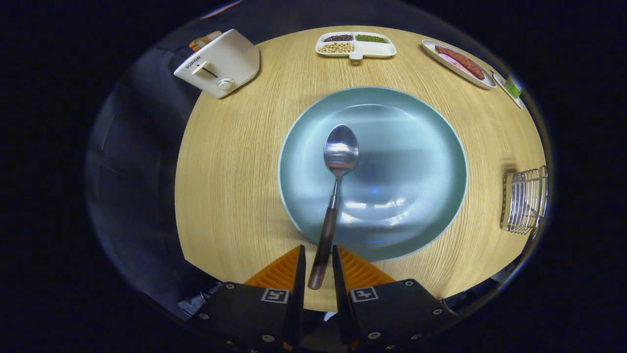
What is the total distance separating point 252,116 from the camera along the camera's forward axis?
0.236 m

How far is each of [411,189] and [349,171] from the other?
0.073 meters

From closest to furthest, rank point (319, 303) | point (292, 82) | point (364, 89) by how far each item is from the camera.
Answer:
1. point (364, 89)
2. point (319, 303)
3. point (292, 82)

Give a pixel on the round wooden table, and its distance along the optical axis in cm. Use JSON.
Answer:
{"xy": [235, 196], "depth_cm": 22.8}

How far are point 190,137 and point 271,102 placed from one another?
251 millimetres

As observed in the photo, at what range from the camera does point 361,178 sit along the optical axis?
173mm

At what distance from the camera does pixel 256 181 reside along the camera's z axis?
21.9cm

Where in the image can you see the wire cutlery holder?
[523, 201]

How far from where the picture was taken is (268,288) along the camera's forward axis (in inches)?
2.63

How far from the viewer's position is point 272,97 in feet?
0.752

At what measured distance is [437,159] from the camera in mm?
145

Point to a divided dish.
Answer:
[356, 45]

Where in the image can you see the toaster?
(220,63)

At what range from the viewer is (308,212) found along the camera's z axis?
0.580ft

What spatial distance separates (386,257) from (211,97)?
0.505 m

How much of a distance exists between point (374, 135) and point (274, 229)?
18.9 cm

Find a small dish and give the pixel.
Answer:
(509, 90)

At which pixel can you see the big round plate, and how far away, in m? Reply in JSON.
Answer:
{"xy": [416, 162], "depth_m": 0.156}

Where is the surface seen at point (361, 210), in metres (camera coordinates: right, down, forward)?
(0.047, 0.034, 0.171)

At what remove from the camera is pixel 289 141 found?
176 millimetres

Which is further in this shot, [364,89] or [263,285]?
[364,89]

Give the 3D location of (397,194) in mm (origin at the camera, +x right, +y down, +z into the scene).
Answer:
(86, 14, 162)

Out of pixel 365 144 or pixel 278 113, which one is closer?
pixel 365 144
